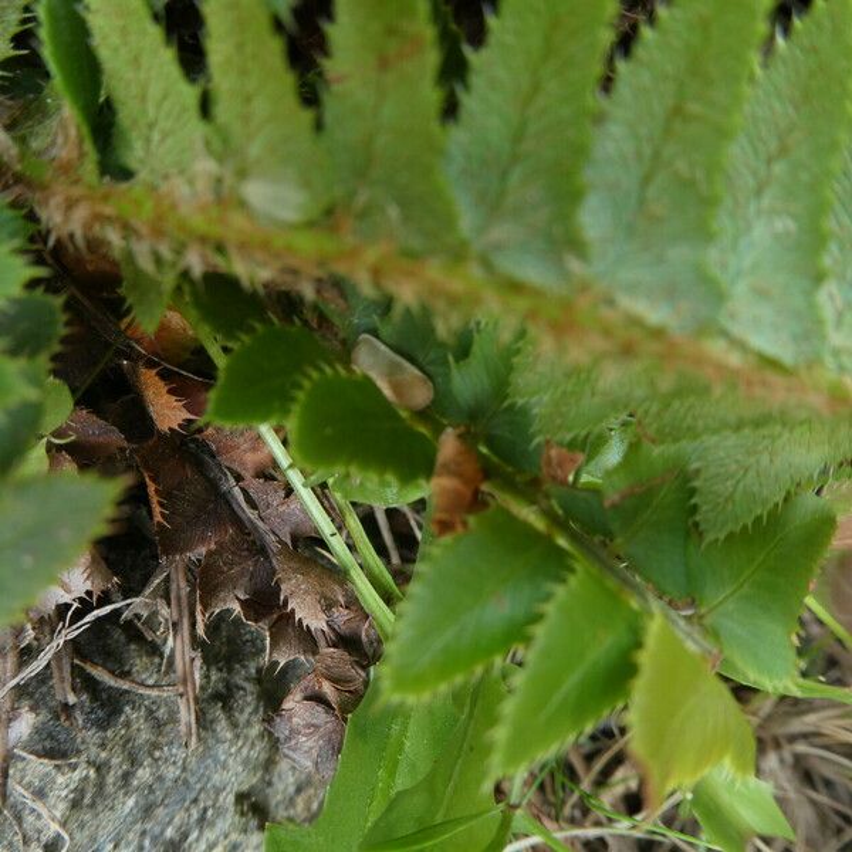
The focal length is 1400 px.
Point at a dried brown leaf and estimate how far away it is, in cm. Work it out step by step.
Pixel: (182, 499)
Opposite edges: (154, 439), (206, 551)
Span in pixels = √((206 − 154)² + (551 − 439)²) = 123 px
Physical span ≈ 1.6 cm
Depth = focal length × physical span ÷ span in pixels = 1400 × 1.6 ÷ 123 = 18.2 cm
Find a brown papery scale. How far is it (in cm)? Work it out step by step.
Pixel: (453, 483)
Opposite edges: (449, 534), (457, 432)
Span in pixels = √((457 − 449)² + (534 − 432)²) = 102 px
Physical span ≈ 1.1 cm
Depth = focal length × physical span ÷ span in pixels = 1400 × 1.1 ÷ 102 = 15.1 cm
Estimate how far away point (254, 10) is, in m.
0.131
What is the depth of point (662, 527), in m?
0.154
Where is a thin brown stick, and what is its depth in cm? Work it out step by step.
Pixel: (183, 651)
Opposite edges: (176, 558), (192, 747)
Span in pixels = √((192 − 176)² + (747 − 558)²) = 190 px
Physical span ≈ 2.6 cm
Depth = focal length × physical span ÷ span in pixels = 1400 × 2.6 ÷ 190 = 19.2 cm
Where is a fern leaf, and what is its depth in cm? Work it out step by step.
Pixel: (570, 670)
Opposite edges: (507, 771), (615, 591)
Span in pixels = √((615 − 507)² + (771 − 591)²) = 210 px
Physical span ≈ 2.1 cm
Depth = focal length × physical span ÷ span in pixels = 1400 × 2.1 ÷ 210 = 14.0 cm
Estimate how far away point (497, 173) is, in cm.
13.4
